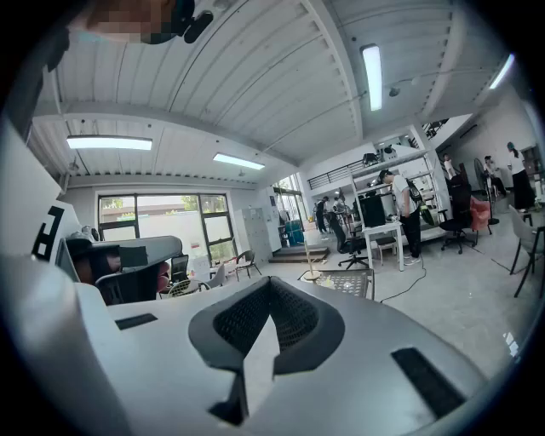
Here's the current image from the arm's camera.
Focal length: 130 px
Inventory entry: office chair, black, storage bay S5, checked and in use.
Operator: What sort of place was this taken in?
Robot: A workshop-like indoor room
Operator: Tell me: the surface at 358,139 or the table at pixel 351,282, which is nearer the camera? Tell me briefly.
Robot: The table at pixel 351,282, I think.
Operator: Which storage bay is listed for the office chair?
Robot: S5
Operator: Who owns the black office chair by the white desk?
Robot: Can't tell from the photo.
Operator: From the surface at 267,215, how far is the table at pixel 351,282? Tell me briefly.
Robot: I'd say 3.86 metres.
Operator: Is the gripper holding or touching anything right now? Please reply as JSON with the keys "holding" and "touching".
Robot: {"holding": null, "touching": null}
